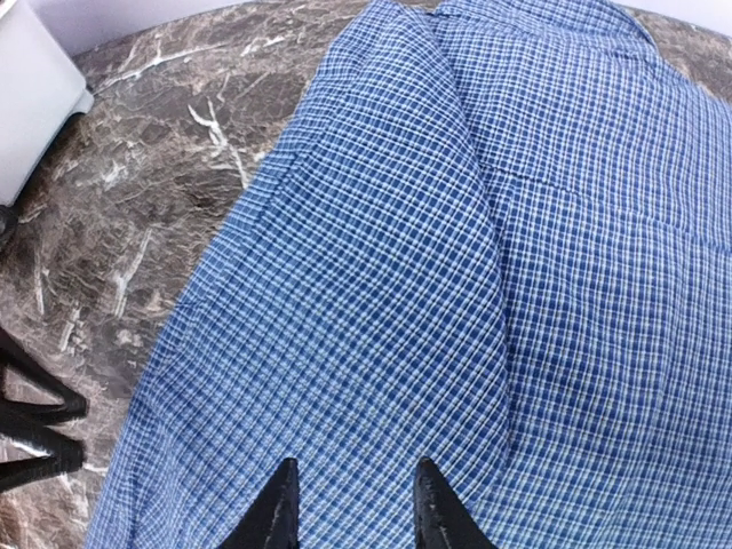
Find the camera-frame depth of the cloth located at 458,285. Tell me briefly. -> Roughly 0.181 meters from the viewpoint.
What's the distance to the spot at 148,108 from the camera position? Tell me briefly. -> It's roughly 0.327 meters from the lens.
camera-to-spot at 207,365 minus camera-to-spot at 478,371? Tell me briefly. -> That's about 0.035 meters.
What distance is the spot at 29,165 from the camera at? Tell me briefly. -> 0.320 meters.
